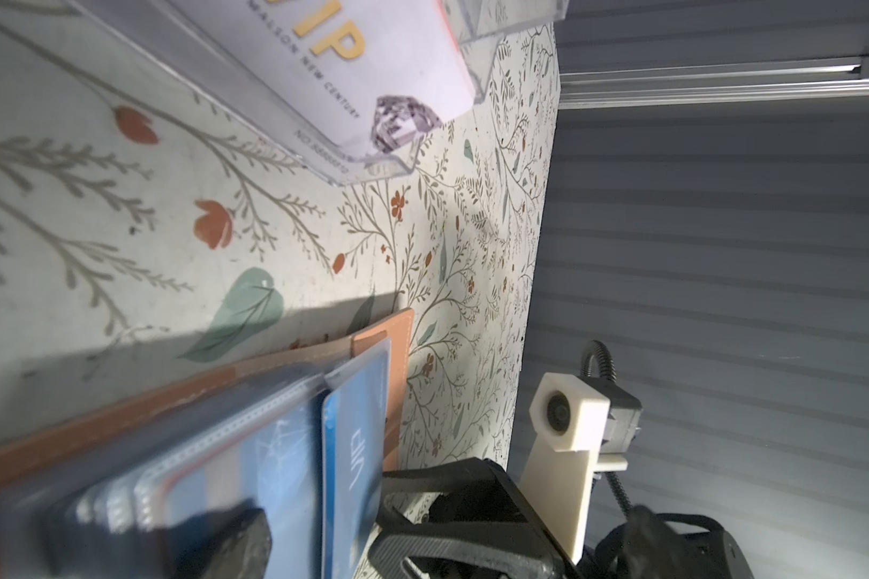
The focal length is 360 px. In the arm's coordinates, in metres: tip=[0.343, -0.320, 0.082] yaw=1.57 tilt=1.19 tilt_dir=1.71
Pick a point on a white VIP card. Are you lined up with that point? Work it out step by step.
White VIP card: pixel (375, 60)
Going straight down, the gripper lands at: (298, 479)
Gap right in the picture ≈ 0.025 m
Gap up in the picture ≈ 0.107 m
Picture right, in the arm's axes = (cos(yaw), sin(yaw)) = (cos(1.57), sin(1.57)) = (0.001, 1.000)
Picture up, in the arm's axes = (-sin(yaw), cos(yaw)) = (-1.000, 0.001)
Move = gap right × picture right + gap up × picture up = 0.025 × (0.001, 1.000) + 0.107 × (-1.000, 0.001) = (-0.107, 0.025) m
Goal = tip + move = (0.343, -0.320) + (-0.107, 0.025) = (0.236, -0.295) m
Distance to move = √((-0.107)² + 0.025²) = 0.110 m
Lined up (within 0.02 m)? 0.110 ≥ 0.02, so no
